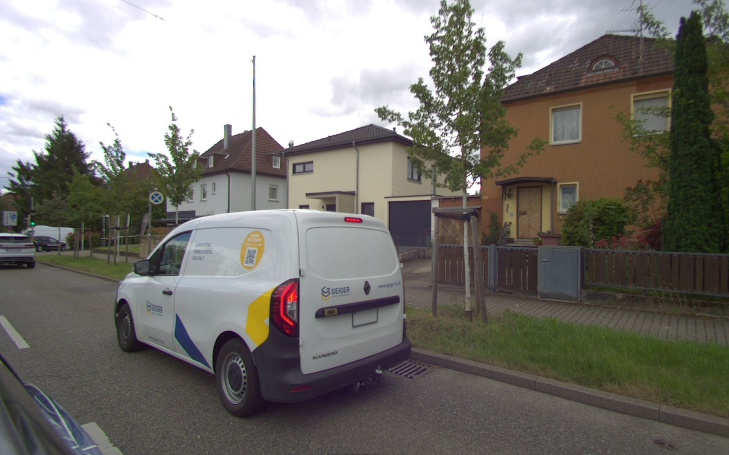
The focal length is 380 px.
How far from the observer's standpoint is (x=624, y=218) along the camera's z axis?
929cm

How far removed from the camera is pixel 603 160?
46.8 feet

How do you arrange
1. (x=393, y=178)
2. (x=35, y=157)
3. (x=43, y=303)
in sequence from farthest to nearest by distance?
(x=35, y=157), (x=393, y=178), (x=43, y=303)

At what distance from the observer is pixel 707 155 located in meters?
6.62

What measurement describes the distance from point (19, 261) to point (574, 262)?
21832 millimetres

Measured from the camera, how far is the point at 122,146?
17430 millimetres

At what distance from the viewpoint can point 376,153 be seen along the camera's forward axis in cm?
2209

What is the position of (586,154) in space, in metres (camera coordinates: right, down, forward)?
(8.76, -2.68, 14.58)

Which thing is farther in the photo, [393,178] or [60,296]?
[393,178]

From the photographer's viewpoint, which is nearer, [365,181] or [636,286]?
[636,286]

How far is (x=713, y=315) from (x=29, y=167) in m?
73.7

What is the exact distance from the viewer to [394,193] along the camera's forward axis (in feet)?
71.1

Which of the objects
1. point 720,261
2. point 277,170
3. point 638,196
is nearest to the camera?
point 720,261

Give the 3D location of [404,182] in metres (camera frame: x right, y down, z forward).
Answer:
(2.71, -2.55, 22.66)

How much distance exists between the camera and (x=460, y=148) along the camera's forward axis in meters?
5.85

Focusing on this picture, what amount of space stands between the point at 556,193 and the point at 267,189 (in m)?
24.8

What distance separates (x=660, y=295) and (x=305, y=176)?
2120 centimetres

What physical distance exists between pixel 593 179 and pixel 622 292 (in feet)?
29.2

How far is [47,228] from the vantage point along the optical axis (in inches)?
1589

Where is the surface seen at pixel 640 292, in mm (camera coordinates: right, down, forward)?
(5314, 1209, 7145)

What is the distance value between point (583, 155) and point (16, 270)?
2503 centimetres

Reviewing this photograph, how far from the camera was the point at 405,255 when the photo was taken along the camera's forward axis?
2.97 meters

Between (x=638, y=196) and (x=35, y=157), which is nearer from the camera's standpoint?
(x=638, y=196)
